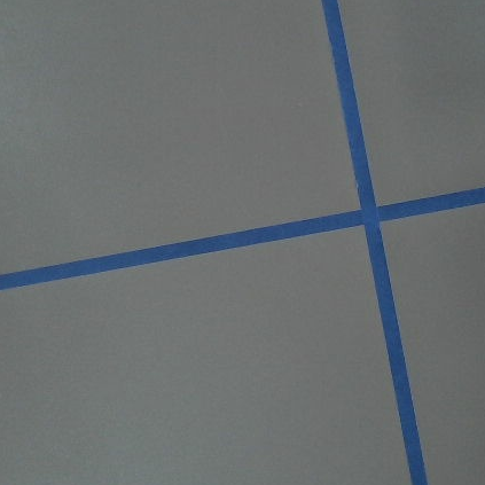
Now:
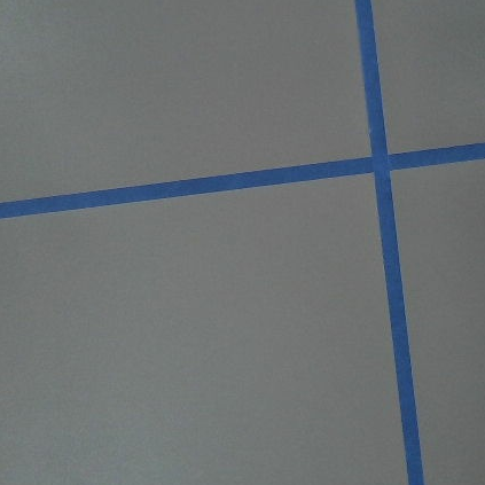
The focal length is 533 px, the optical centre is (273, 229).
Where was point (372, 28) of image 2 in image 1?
[352, 87]
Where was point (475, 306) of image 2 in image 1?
[473, 351]
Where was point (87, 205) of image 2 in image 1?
[87, 273]
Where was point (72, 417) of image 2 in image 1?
out of view
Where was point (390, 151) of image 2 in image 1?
[378, 204]
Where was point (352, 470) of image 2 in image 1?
out of view
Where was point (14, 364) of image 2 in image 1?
[21, 433]
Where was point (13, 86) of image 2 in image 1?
[12, 162]
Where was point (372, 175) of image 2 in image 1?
[362, 228]
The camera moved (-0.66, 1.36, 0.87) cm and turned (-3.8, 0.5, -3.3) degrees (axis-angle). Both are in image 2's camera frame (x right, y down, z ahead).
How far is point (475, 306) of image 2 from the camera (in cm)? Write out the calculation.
Match in image 1: (473, 351)
Lens distortion: small
Corrected for the turn = (473, 351) rotated by (3.8, -0.5, 3.3) degrees = (459, 325)
Parallax in y = 325 - 306 = 19 px
Pixels from centre = 325 - 229 = 96 px
Depth = (focal length × move down - pixels from centre × move ahead) / parallax = (533 × 1.36 - 96 × 0.87) / 19 = (724.88 - 83.52) / 19 = 641.36 / 19 = 33.8 cm
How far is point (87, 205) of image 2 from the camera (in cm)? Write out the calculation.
Match in image 1: (87, 273)
Lens distortion: small
Corrected for the turn = (87, 273) rotated by (3.8, -0.5, 3.3) degrees = (81, 227)
Parallax in y = 227 - 205 = 22 px
Pixels from centre = 227 - 229 = -2 px
Depth = (focal length × move down - pixels from centre × move ahead) / parallax = (533 × 1.36 - (-2) × 0.87) / 22 = (724.88 - (-1.74)) / 22 = 726.62 / 22 = 33.0 cm
